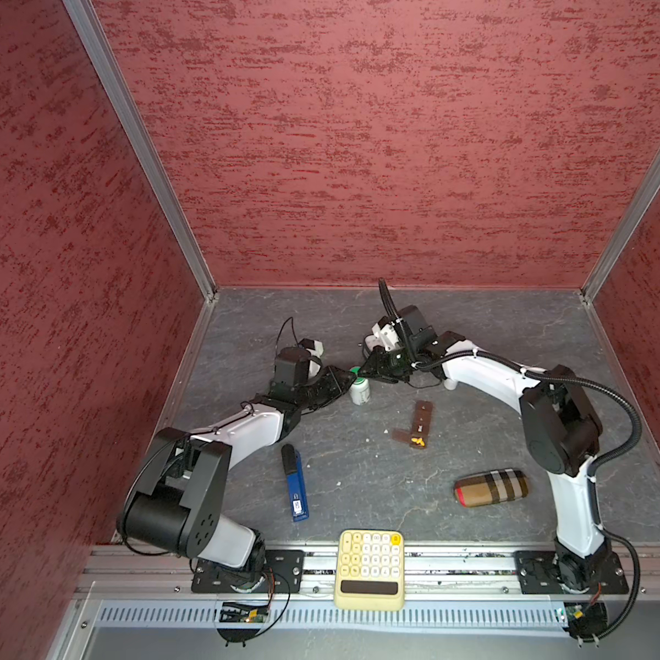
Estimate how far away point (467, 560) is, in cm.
78.0
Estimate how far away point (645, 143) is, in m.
0.917
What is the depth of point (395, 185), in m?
0.988
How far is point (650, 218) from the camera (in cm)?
100.2
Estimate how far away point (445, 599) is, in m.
0.737
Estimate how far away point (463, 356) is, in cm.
66.7
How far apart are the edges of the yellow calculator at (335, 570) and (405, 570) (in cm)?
12.9
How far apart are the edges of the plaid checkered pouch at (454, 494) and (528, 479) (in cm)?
16.3
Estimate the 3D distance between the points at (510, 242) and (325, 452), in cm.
75.1
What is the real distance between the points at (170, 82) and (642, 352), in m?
1.274
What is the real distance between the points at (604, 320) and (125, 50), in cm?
136.5
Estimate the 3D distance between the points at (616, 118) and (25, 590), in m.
1.411
